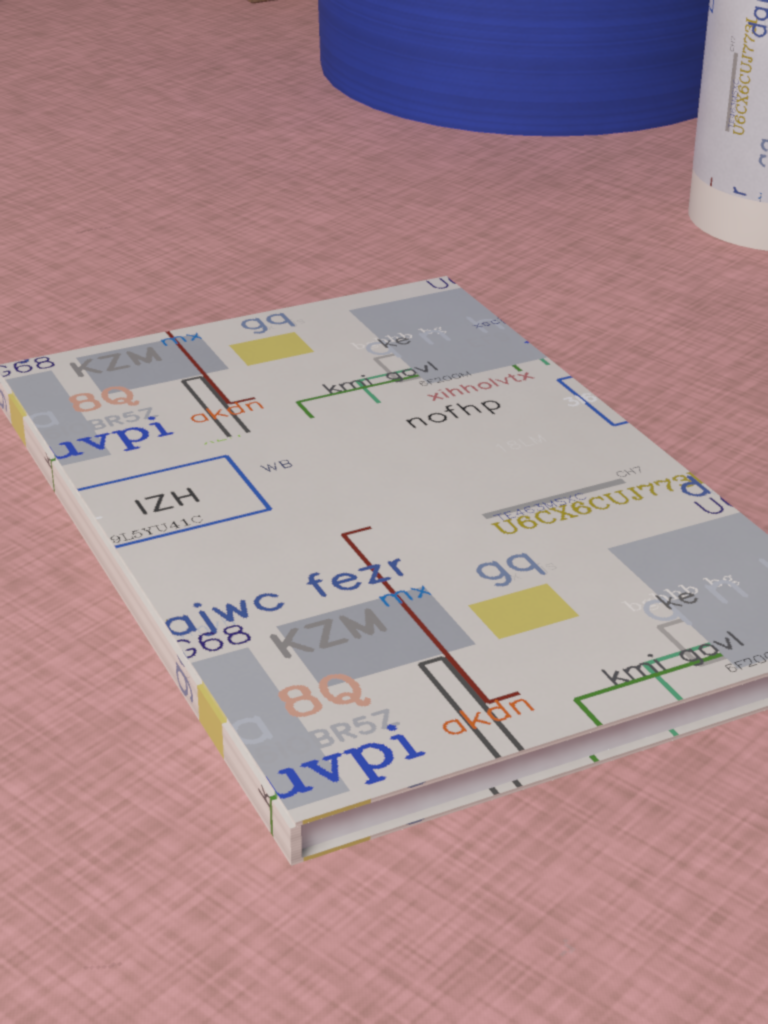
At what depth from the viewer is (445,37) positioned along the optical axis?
604 mm

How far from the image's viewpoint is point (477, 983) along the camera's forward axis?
282mm

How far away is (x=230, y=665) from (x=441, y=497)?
75mm

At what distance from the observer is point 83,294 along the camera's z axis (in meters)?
0.50

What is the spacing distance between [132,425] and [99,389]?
0.02 meters

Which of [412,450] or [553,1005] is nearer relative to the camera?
[553,1005]

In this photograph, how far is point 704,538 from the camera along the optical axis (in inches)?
14.86

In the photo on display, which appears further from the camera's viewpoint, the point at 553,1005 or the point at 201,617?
the point at 201,617

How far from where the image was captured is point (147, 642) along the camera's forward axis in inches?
14.18

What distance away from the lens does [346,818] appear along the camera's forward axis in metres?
0.31

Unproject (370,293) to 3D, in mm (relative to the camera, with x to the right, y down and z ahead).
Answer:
(-4, -60, 481)

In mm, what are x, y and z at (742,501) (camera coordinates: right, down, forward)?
(83, -2, 409)

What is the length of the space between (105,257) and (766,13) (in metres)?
0.20

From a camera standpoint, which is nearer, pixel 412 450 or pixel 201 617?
pixel 201 617

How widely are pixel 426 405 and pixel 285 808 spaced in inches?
5.82

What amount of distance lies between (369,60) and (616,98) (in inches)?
3.52

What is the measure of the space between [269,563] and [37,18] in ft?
1.44

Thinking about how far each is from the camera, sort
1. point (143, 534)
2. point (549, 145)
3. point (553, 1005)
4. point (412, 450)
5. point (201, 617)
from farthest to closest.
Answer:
point (549, 145) > point (412, 450) > point (143, 534) > point (201, 617) > point (553, 1005)

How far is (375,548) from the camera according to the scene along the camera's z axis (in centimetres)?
37.3

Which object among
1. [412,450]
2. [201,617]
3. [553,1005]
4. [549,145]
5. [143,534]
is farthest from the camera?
[549,145]

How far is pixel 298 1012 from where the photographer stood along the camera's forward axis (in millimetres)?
277

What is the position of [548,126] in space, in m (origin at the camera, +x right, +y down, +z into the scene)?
(0.057, -0.134, 0.613)

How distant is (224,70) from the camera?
674 millimetres
